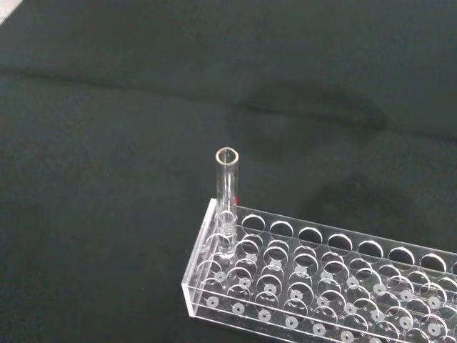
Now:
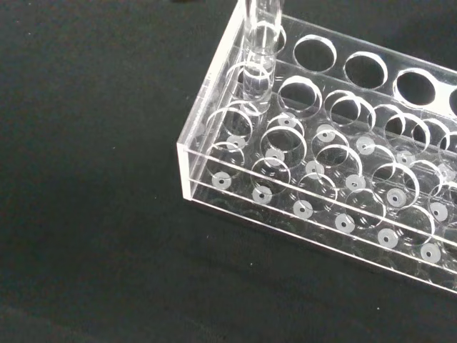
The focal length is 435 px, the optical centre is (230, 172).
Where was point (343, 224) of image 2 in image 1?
[291, 323]
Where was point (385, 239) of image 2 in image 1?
[318, 330]
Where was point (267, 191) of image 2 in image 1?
[241, 306]
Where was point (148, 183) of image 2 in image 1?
[166, 309]
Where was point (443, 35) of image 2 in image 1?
[345, 193]
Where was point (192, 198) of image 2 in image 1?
[195, 315]
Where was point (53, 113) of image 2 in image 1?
[106, 270]
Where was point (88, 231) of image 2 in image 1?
out of view
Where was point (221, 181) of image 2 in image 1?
[212, 302]
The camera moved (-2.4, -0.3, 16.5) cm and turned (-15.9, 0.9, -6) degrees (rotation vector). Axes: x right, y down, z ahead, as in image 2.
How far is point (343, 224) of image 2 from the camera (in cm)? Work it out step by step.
In image 1: (291, 323)
Lens distortion: small
Without the rotation = (291, 323) rotated by (15.9, -0.9, 6) degrees = (272, 201)
Shift in x = 272 − 343 = -71 px
Pixels from centre = 272 − 230 = 42 px
Depth = (focal length × move right − pixels from centre × move ahead) ÷ shift = (435 × (-2.4) − 42 × 16.5) ÷ (-71) = (-1044 − 693) ÷ (-71) = -1737 ÷ (-71) = 24.5 cm
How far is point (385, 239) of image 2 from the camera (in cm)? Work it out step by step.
In image 1: (318, 330)
Lens distortion: small
Without the rotation = (318, 330) rotated by (15.9, -0.9, 6) degrees = (296, 210)
Shift in x = 296 − 385 = -89 px
Pixels from centre = 296 − 230 = 66 px
Depth = (focal length × move right − pixels from centre × move ahead) ÷ shift = (435 × (-2.4) − 66 × 16.5) ÷ (-89) = (-1044 − 1089) ÷ (-89) = -2133 ÷ (-89) = 24.0 cm
